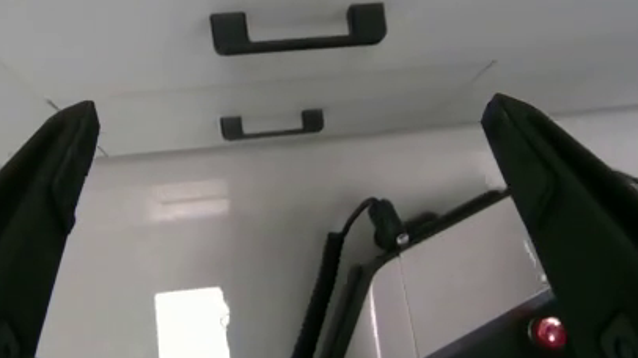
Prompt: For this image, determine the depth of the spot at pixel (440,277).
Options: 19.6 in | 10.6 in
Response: 19.6 in

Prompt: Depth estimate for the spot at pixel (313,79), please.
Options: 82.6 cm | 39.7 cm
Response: 39.7 cm

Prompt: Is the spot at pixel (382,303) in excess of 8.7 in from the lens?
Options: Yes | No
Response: Yes

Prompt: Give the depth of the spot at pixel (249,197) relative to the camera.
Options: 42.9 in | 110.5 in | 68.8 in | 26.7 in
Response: 26.7 in

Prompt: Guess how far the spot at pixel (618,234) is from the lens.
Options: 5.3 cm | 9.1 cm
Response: 9.1 cm

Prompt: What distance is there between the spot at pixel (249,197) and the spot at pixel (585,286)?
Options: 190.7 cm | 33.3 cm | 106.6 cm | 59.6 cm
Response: 59.6 cm

